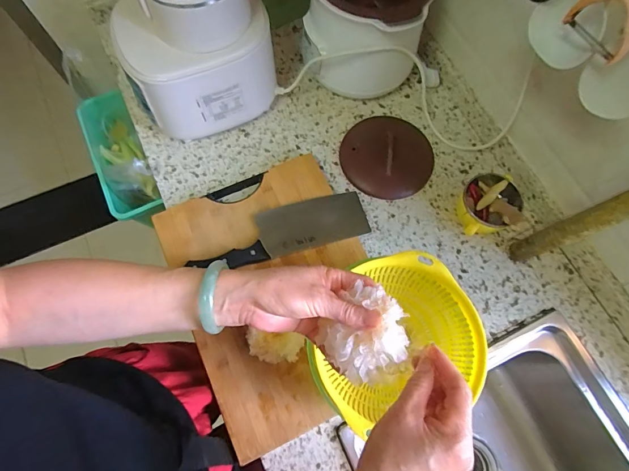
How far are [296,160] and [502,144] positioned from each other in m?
0.372

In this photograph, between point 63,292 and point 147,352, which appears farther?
point 147,352

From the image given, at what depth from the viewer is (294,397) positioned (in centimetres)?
51.2

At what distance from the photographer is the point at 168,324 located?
0.325 metres

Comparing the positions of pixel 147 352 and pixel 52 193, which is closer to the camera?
pixel 147 352

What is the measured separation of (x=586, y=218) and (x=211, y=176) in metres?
0.565

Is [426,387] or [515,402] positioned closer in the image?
[426,387]

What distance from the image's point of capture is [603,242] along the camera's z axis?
0.538 m

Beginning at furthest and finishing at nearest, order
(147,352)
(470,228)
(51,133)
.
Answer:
1. (51,133)
2. (470,228)
3. (147,352)

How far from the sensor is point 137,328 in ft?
1.067

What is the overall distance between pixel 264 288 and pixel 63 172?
7.214ft

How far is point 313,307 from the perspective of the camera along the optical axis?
12.59 inches

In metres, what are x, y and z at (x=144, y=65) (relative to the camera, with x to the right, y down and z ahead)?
(-0.244, -0.244, 0.518)

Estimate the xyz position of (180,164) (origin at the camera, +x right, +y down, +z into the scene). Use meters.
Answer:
(-0.241, -0.128, 0.651)

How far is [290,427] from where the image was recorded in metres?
0.501

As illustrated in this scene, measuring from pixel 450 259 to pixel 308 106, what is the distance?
389 millimetres

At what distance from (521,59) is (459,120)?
0.513ft

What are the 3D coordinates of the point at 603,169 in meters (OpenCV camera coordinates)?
(0.416, -0.095, 0.521)

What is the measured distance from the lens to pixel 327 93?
0.709m

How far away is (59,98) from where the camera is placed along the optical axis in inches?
75.48

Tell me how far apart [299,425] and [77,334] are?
12.49 inches

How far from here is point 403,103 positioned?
2.321ft

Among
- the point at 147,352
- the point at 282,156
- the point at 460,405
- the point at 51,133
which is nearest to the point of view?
the point at 460,405
